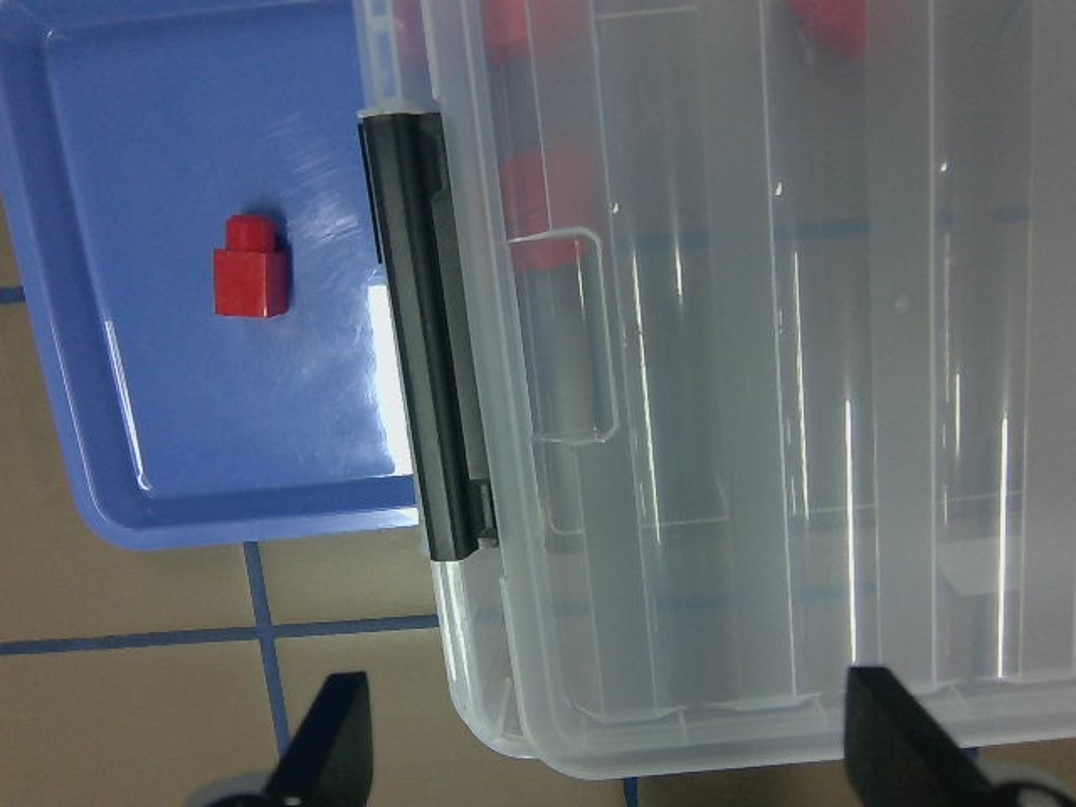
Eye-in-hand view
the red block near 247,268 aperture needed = 3.9 cm
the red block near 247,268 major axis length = 5.8 cm
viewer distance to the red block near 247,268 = 44.4 cm
